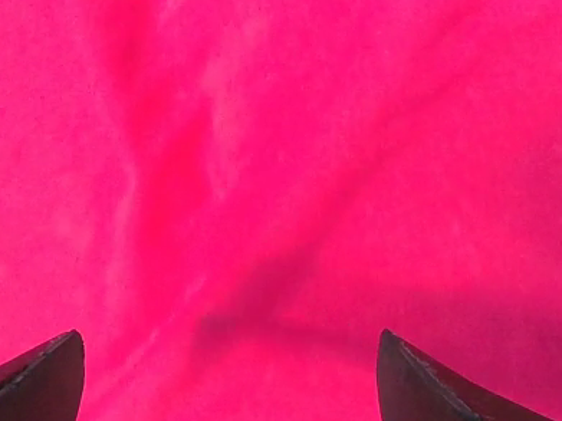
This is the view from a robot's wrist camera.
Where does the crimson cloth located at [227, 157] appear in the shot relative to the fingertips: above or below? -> The crimson cloth located at [227, 157] appears above the fingertips in the shot.
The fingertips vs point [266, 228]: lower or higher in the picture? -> In the picture, the fingertips appear lower than point [266, 228].
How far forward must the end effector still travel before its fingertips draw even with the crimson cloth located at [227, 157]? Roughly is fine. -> I'd say 7 cm.
